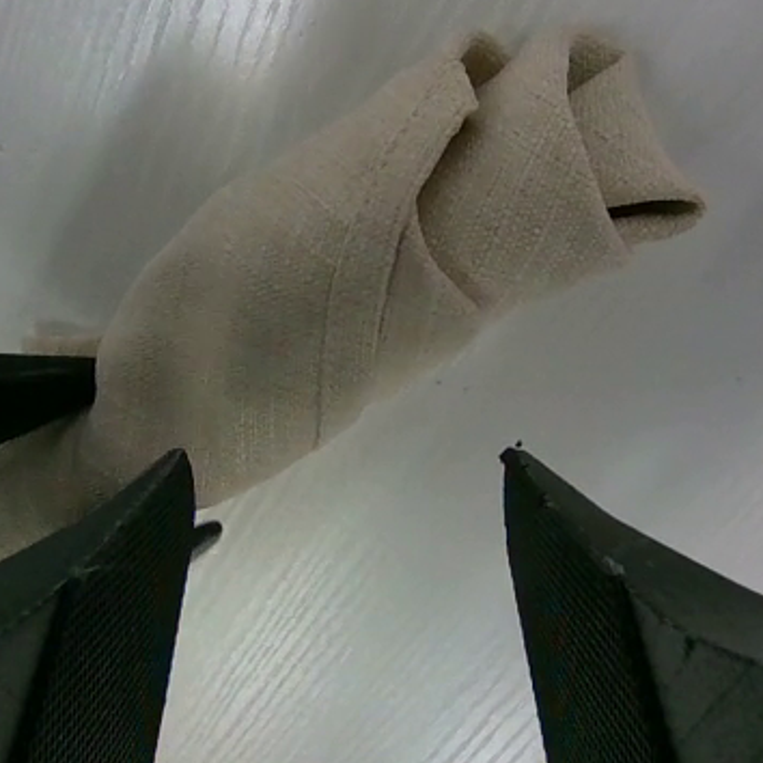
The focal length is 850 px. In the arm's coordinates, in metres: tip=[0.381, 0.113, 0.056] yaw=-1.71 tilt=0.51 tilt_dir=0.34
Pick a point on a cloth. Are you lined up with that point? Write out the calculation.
Cloth: pixel (496, 175)
Going straight down, the gripper lands at: (376, 378)
Error right in the image ≈ 0.021 m
Error up in the image ≈ 0.042 m
Image right, in the arm's axes = (cos(yaw), sin(yaw)) = (cos(-1.71), sin(-1.71)) = (-0.139, -0.990)
Image up, in the arm's axes = (-sin(yaw), cos(yaw)) = (0.990, -0.139)
Move = error right · image right + error up · image up = 0.021 · (-0.139, -0.990) + 0.042 · (0.990, -0.139) = (0.039, -0.027) m
Target = tip + move = (0.381, 0.113) + (0.039, -0.027) = (0.420, 0.086) m
Distance to move = √(0.039² + (-0.027)²) = 0.047 m
Lined up (within 0.02 m)? 0.047 ≥ 0.02, so no
